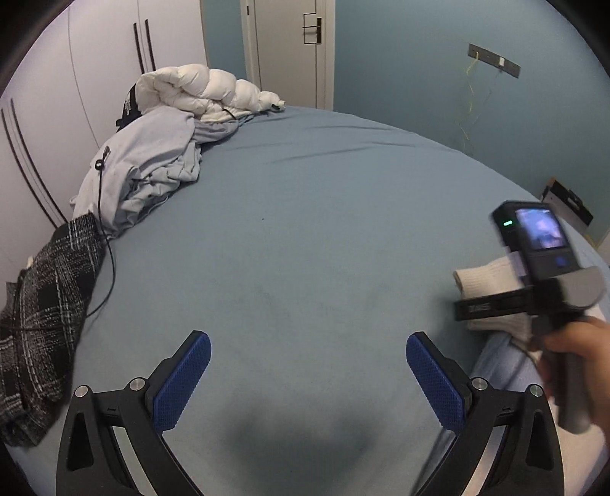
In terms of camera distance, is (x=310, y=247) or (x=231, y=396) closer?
(x=231, y=396)

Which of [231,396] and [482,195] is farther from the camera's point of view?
[482,195]

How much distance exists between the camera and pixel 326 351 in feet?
0.805

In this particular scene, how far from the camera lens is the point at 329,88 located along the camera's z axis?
1264mm

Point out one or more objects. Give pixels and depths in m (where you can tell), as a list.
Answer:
- white puffer jacket (202, 92): 0.470 m
- pale blue garment (148, 160): 0.346 m
- door (289, 49)

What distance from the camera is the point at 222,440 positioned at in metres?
0.182

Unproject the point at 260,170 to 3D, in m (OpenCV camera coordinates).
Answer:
(-0.101, -0.188, 0.449)

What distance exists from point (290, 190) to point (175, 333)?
30.0cm

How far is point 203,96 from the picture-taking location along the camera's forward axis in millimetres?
479

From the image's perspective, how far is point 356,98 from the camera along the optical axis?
4.026 ft

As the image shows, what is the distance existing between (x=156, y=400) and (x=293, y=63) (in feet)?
6.121

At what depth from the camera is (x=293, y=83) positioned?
1.355 meters

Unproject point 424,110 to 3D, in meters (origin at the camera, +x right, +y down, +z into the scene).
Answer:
(0.674, -0.888, 1.041)

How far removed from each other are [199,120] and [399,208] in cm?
58.3

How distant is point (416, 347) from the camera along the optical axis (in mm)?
98

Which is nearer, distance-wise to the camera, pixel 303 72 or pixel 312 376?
pixel 312 376

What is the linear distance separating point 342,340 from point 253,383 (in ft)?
0.360

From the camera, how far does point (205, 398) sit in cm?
20.9
